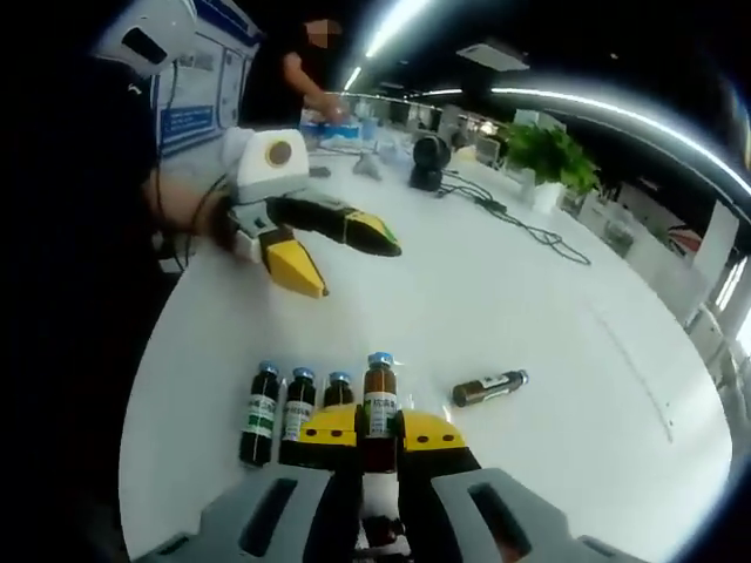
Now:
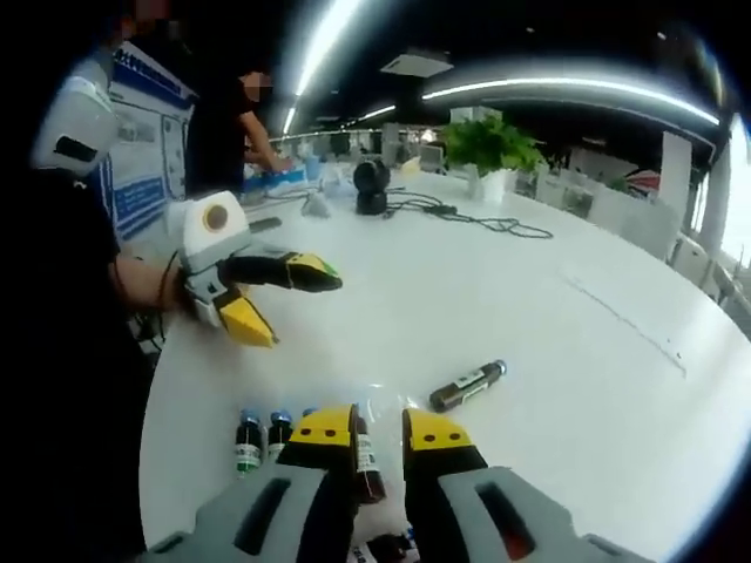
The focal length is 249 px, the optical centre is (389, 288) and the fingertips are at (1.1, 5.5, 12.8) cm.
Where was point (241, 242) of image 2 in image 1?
[296, 184]
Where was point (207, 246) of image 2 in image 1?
[261, 180]
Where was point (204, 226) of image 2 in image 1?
[265, 159]
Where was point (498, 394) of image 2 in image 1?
[516, 403]
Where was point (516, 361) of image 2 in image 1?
[536, 377]
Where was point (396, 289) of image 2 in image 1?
[437, 271]
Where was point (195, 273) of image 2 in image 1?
[242, 204]
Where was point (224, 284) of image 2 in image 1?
[274, 222]
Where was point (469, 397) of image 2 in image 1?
[490, 398]
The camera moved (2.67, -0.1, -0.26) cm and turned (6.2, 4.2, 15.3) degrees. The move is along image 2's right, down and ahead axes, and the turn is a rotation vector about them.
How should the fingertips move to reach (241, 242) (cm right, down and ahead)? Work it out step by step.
Match in image 1: (296, 184)
Lens distortion: too large to triangulate
Depth by eye ≈ 20.6 cm
Right of the camera ≈ -14.2 cm
Down from the camera ≈ -4.5 cm
From the fingertips = (right, down, depth) - fingertips = (-14.2, -4.5, 20.6) - (1.1, 5.5, 12.8) = (-15.3, -10.0, 7.8) cm
If I closed now, would that point be between the fingertips? no
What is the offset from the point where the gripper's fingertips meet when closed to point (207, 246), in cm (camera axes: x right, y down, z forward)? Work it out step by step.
Match in image 1: (261, 180)
Lens distortion: too large to triangulate
Depth by eye ≈ 16.8 cm
Right of the camera ≈ -15.5 cm
Down from the camera ≈ -3.6 cm
From the fingertips = (right, down, depth) - fingertips = (-15.5, -3.6, 16.8) - (1.1, 5.5, 12.8) = (-16.6, -9.1, 4.0) cm
If I closed now, would that point be between the fingertips? no
